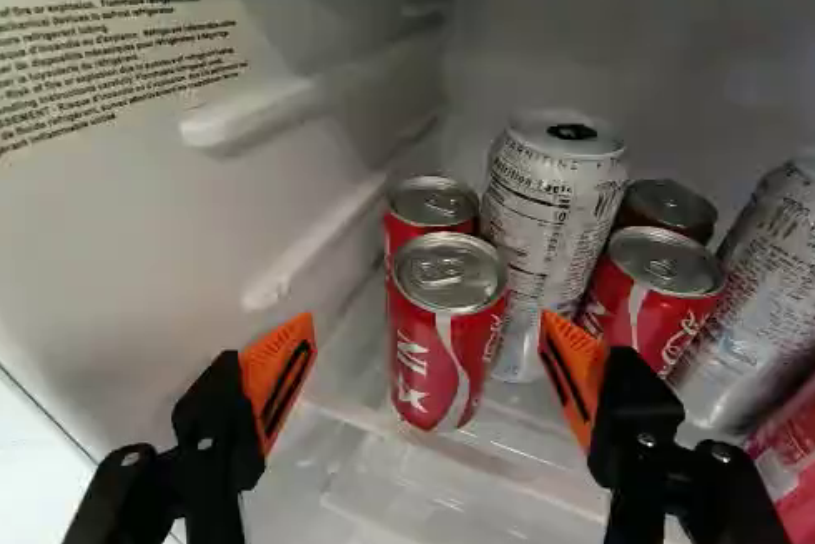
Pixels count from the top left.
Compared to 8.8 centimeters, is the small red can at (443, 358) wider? No
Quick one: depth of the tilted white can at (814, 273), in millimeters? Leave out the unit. 161
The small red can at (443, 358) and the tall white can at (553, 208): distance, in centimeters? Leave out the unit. 8.3
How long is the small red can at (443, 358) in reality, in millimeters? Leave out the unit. 105
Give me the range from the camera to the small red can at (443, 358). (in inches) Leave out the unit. 7.1
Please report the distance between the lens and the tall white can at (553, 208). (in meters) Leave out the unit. 0.176
